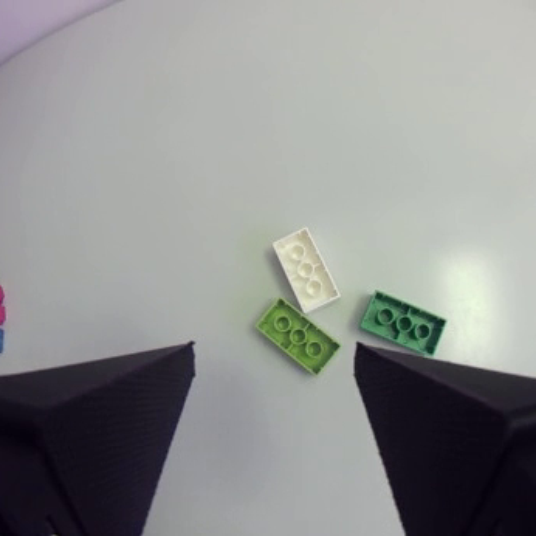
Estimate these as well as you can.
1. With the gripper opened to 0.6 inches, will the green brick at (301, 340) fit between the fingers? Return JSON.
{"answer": false}
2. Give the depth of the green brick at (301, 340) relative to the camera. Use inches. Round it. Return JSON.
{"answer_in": 11}
